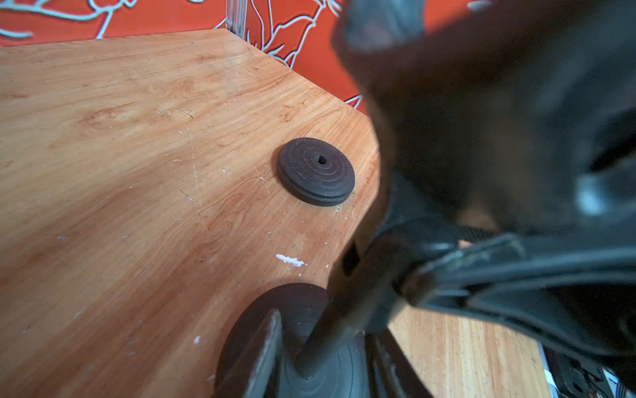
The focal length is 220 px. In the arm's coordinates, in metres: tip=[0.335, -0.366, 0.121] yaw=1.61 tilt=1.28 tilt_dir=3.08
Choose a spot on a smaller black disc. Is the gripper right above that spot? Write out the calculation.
Smaller black disc: at (314, 169)
Where the gripper would land: (277, 368)
Gap right in the picture ≈ 0.017 m
Gap up in the picture ≈ 0.191 m
Picture right, in the arm's axes = (cos(yaw), sin(yaw)) = (cos(1.61), sin(1.61)) = (-0.039, 0.999)
Picture up, in the arm's axes = (-sin(yaw), cos(yaw)) = (-0.999, -0.039)
Move = gap right · picture right + gap up · picture up = 0.017 · (-0.039, 0.999) + 0.191 · (-0.999, -0.039) = (-0.191, 0.010) m
Target = tip + move = (0.335, -0.366) + (-0.191, 0.010) = (0.144, -0.356) m
Distance to move = √((-0.191)² + 0.010²) = 0.191 m
Lined up (within 0.02 m)? 0.191 ≥ 0.02, so no
